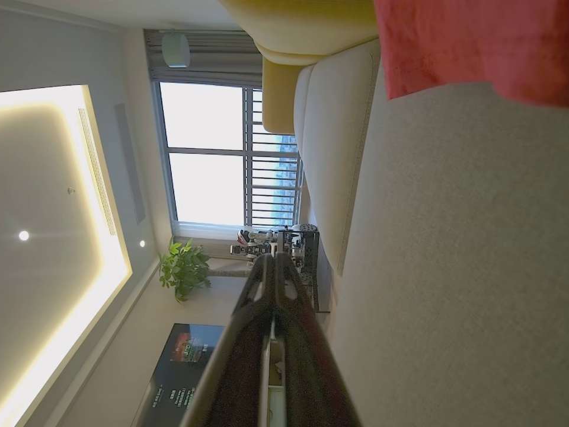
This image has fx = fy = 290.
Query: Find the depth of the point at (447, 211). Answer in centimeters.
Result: About 19.8 centimeters from the camera.
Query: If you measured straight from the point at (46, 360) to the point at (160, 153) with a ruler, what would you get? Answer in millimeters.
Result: That's roughly 2646 millimeters.
